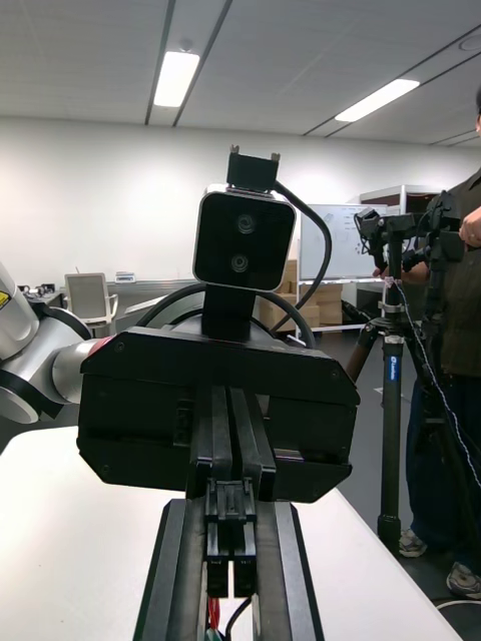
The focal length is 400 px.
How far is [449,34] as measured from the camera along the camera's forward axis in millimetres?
3049

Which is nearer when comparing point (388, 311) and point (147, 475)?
point (147, 475)

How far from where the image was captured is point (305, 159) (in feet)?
17.07

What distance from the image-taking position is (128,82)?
3633 millimetres

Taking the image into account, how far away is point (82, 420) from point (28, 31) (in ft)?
12.09

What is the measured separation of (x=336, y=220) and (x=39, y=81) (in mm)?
3361

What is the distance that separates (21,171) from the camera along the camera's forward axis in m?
4.31

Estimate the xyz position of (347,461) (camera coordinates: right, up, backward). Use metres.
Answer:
(0.050, -0.062, -0.175)

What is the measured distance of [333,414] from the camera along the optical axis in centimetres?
17.1

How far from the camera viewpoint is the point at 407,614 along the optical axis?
51.8 cm

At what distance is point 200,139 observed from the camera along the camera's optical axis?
482.3cm

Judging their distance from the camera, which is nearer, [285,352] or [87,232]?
[285,352]

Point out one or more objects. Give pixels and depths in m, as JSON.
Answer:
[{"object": "plug", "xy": [231, 515], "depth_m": 0.092}]

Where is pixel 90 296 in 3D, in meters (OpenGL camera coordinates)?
(-1.534, 0.263, -4.184)

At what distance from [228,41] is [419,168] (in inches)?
151.50

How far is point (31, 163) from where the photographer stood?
4336 millimetres

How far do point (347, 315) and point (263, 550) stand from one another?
217.19 inches

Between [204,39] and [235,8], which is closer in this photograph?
[235,8]
